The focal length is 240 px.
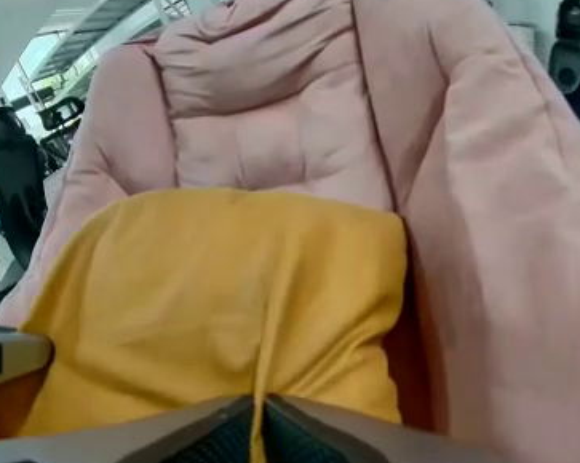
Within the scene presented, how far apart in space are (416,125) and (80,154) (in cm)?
50.4

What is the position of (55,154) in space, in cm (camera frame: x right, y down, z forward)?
(-136.7, -53.0, 105.4)

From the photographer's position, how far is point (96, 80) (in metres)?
0.37

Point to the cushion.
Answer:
[230,292]

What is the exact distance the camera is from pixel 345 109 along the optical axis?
0.35 meters

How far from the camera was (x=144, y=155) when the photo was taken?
0.39 metres

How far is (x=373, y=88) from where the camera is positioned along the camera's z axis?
313mm

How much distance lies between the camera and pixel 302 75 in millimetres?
357

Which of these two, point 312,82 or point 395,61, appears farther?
point 312,82

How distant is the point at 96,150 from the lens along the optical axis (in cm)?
34.0

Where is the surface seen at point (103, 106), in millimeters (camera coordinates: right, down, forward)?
(-334, -248, 356)

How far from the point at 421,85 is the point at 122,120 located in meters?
0.46

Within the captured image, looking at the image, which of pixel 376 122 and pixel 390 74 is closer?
pixel 390 74

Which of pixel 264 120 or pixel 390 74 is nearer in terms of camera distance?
pixel 390 74

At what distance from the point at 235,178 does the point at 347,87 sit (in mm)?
224

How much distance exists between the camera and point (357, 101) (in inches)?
13.44

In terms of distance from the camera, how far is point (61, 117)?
1.18 m

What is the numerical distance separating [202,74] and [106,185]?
0.830 ft

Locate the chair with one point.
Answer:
[550,278]
